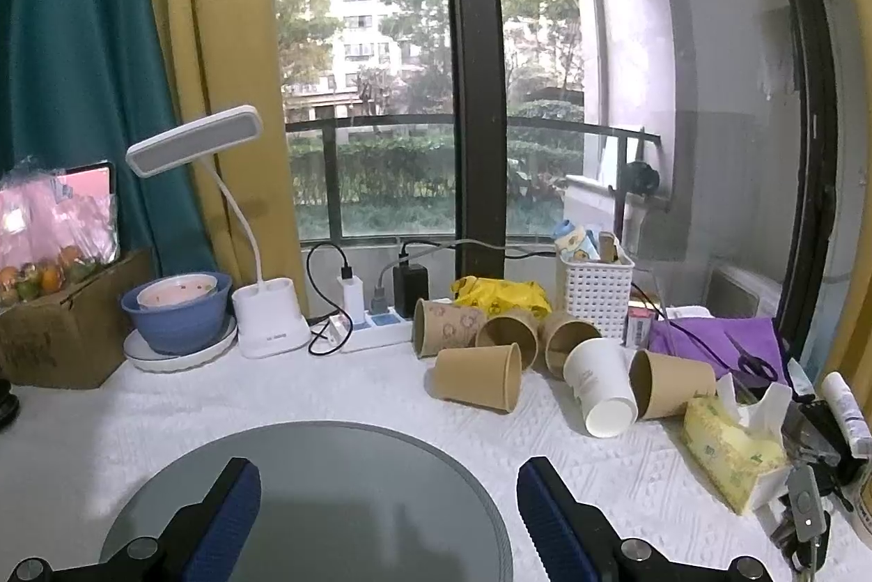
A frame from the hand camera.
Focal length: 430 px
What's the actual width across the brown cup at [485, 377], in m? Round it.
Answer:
0.06
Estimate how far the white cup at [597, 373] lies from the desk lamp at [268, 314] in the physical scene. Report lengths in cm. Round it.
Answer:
43
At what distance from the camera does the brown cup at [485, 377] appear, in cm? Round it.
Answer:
41
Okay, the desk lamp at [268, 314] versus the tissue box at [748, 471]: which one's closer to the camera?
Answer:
tissue box
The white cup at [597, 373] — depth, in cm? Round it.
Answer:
37
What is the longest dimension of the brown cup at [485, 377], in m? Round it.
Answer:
0.09
